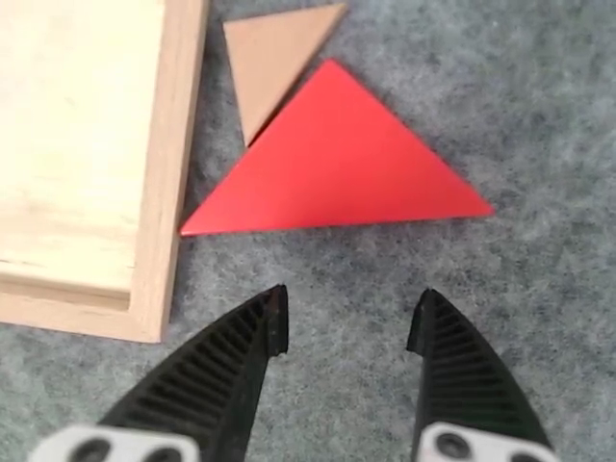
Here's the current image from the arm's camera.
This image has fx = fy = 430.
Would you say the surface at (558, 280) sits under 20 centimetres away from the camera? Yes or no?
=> yes
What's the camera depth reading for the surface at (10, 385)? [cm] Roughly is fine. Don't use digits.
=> fifteen centimetres
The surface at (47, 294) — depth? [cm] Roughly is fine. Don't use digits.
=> thirteen centimetres
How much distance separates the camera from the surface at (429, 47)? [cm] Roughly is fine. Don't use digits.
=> thirteen centimetres
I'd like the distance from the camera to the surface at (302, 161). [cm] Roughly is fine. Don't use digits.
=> thirteen centimetres
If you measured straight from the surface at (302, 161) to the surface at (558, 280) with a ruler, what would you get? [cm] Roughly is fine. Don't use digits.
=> ten centimetres
